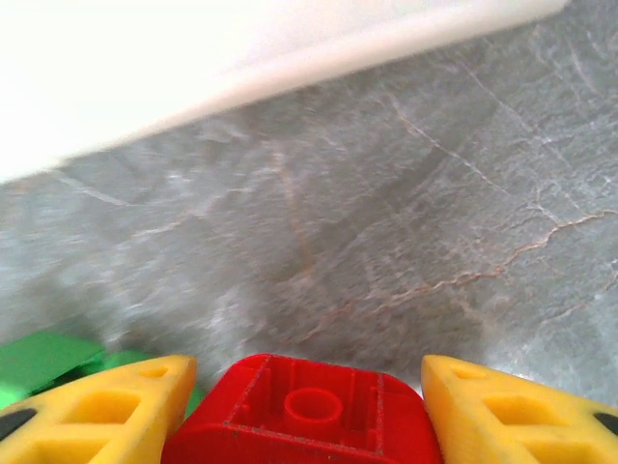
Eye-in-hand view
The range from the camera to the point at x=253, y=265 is twelve centimetres.
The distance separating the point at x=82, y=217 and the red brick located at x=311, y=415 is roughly ten centimetres.
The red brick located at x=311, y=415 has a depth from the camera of eight centimetres.
